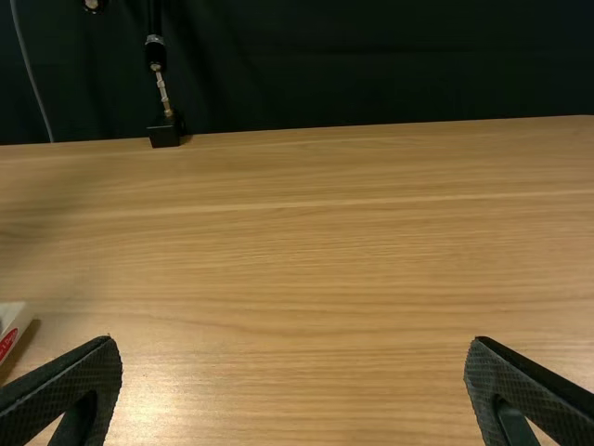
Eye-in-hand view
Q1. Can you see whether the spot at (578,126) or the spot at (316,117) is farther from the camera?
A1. the spot at (316,117)

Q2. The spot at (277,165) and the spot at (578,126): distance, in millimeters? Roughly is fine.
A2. 462 mm

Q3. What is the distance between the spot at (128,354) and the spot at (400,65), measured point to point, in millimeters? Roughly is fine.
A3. 602 mm

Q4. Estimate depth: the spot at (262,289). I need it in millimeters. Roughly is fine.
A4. 313 mm

